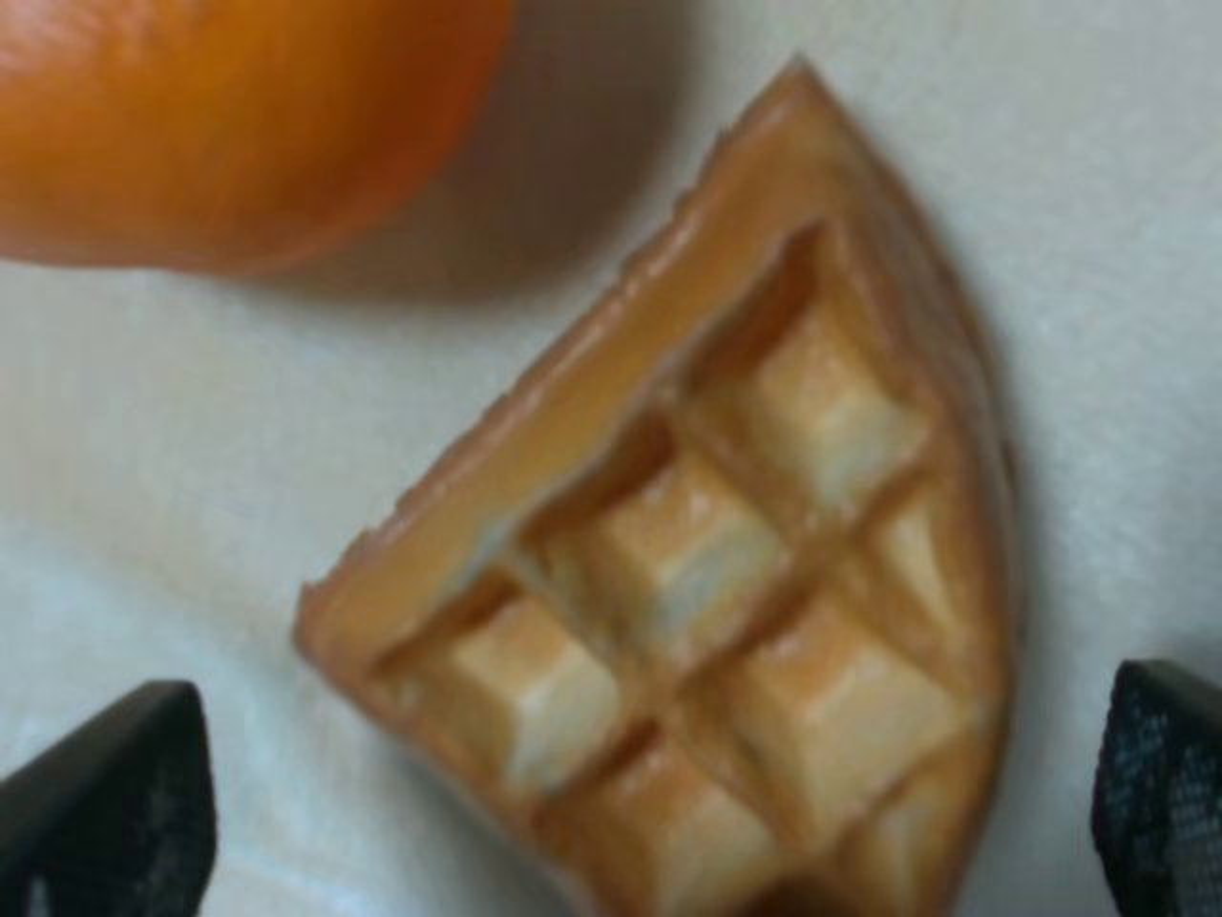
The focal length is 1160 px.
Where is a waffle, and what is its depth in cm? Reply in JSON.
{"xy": [726, 612], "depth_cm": 11.0}
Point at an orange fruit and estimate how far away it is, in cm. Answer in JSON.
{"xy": [230, 115], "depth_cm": 9.8}
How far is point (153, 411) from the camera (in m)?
0.144
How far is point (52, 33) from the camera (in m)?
0.094
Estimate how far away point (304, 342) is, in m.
0.141
